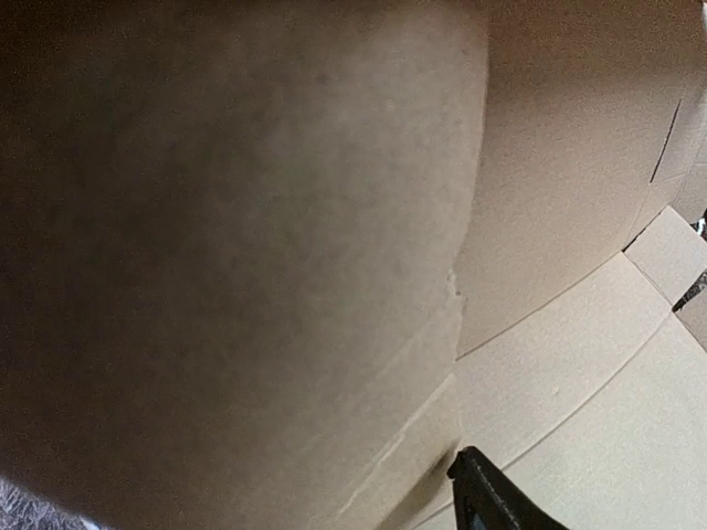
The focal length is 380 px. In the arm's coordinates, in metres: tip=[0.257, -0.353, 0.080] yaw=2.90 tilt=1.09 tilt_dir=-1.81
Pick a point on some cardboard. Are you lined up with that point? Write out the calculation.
Cardboard: at (668, 253)
Spot straight below the gripper: (353, 489)
Error right in the image ≈ 0.257 m
Error up in the image ≈ 0.132 m
Image right, in the arm's axes = (cos(yaw), sin(yaw)) = (cos(2.90), sin(2.90)) = (-0.971, 0.239)
Image up, in the arm's axes = (-sin(yaw), cos(yaw)) = (-0.239, -0.971)
Move = error right × image right + error up × image up = 0.257 × (-0.971, 0.239) + 0.132 × (-0.239, -0.971) = (-0.281, -0.067) m
Target = tip + move = (0.257, -0.353) + (-0.281, -0.067) = (-0.024, -0.420) m
Distance to move = √((-0.281)² + (-0.067)²) = 0.289 m
Lined up (within 0.02 m)? 0.289 ≥ 0.02, so no
